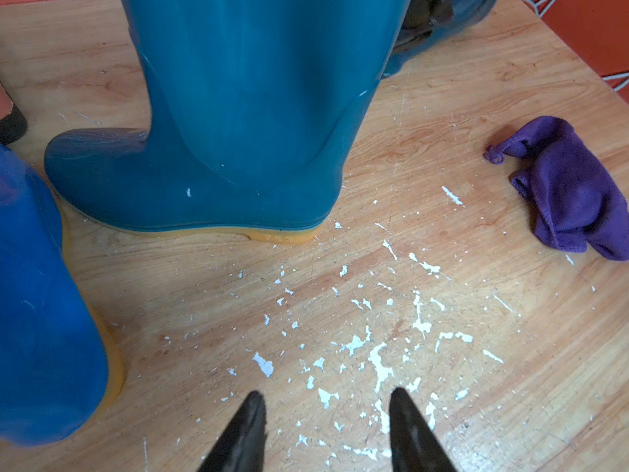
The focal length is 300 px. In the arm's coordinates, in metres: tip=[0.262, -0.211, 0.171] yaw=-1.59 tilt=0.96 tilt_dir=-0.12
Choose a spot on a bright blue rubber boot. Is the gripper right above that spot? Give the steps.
Bright blue rubber boot: at (3, 360)
Going straight down, the gripper lands at: (294, 403)
Offset right in the image ≈ -0.132 m
Offset up in the image ≈ 0.015 m
Image right, in the arm's axes = (cos(yaw), sin(yaw)) = (cos(-1.59), sin(-1.59)) = (-0.019, -1.000)
Image up, in the arm's axes = (-sin(yaw), cos(yaw)) = (1.000, -0.019)
Move = offset right × image right + offset up × image up = -0.132 × (-0.019, -1.000) + 0.015 × (1.000, -0.019) = (0.018, 0.132) m
Target = tip + move = (0.262, -0.211) + (0.018, 0.132) = (0.280, -0.079) m
Distance to move = √(0.018² + 0.132²) = 0.133 m
Lined up (within 0.02 m)? 0.133 ≥ 0.02, so no
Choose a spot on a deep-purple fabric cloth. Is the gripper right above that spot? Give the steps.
Deep-purple fabric cloth: at (571, 188)
Going straight down, the gripper lands at: (294, 403)
Offset right in the image ≈ 0.279 m
Offset up in the image ≈ 0.186 m
Image right, in the arm's axes = (cos(yaw), sin(yaw)) = (cos(-1.59), sin(-1.59)) = (-0.019, -1.000)
Image up, in the arm's axes = (-sin(yaw), cos(yaw)) = (1.000, -0.019)
Move = offset right × image right + offset up × image up = 0.279 × (-0.019, -1.000) + 0.186 × (1.000, -0.019) = (0.181, -0.283) m
Target = tip + move = (0.262, -0.211) + (0.181, -0.283) = (0.443, -0.494) m
Distance to move = √(0.181² + (-0.283)²) = 0.336 m
Lined up (within 0.02 m)? 0.336 ≥ 0.02, so no
